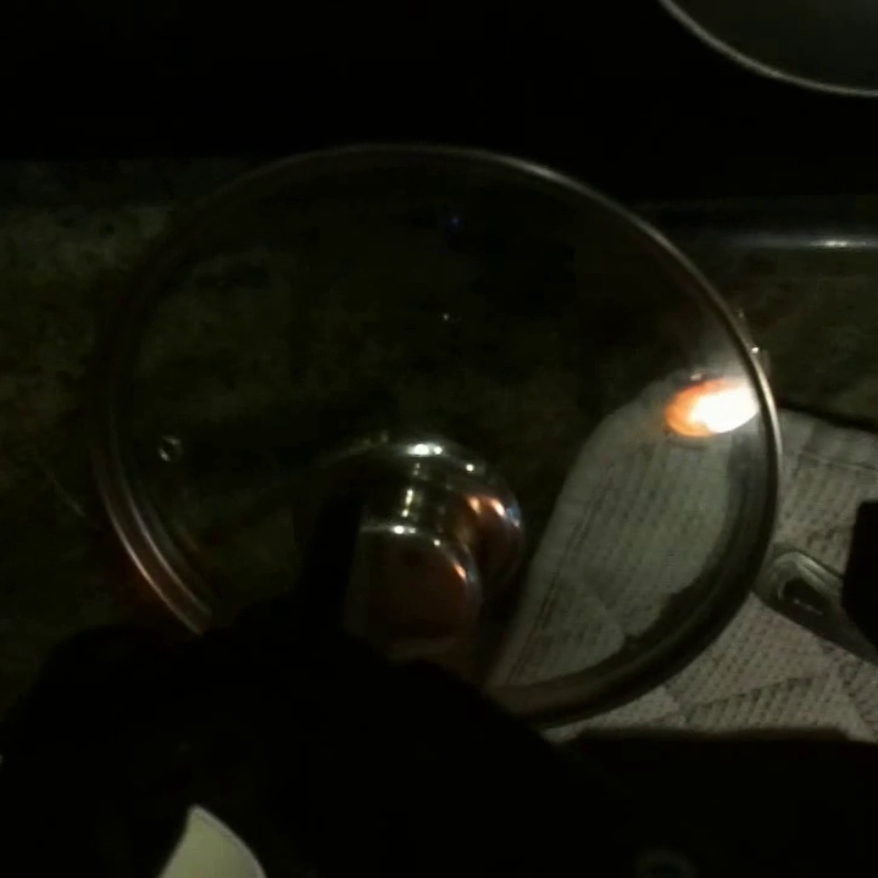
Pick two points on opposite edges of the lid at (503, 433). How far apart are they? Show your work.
Real span ≈ 18.2 cm
Edges: (106, 329), (775, 504)
Apparent span = √((775 − 106)² + (504 − 329)²) = 692 px
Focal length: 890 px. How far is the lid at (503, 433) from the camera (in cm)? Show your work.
Depth = focal length × real span ÷ apparent span = 890 × 18.2 ÷ 692 = 23.4 cm
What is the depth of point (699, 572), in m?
0.25
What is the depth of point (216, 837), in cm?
27.1
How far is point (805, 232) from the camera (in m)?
0.22
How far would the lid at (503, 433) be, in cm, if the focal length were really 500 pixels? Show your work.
Depth = focal length × real span ÷ apparent span = 500 × 18.2 ÷ 692 = 13.2 cm
